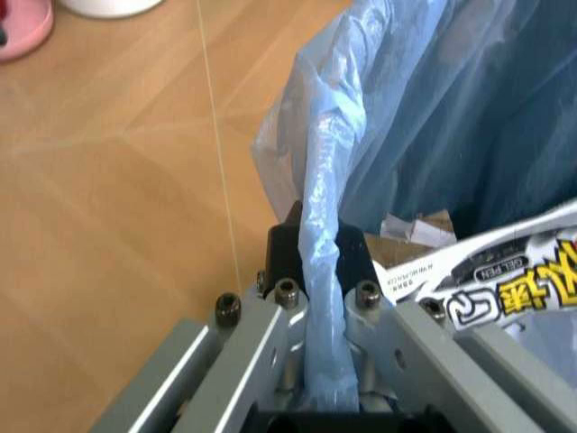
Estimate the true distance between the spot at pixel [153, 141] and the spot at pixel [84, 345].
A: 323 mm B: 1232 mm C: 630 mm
A

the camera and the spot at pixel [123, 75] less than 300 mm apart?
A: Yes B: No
B

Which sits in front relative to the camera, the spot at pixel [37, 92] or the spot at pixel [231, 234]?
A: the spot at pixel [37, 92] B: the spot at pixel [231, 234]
B

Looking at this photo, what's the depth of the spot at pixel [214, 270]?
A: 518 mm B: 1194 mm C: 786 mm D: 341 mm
A

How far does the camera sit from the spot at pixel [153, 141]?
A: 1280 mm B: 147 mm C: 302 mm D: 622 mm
D

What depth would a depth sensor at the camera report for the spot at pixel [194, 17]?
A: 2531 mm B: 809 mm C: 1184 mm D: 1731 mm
B

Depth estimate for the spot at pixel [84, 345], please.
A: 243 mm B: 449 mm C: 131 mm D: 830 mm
B

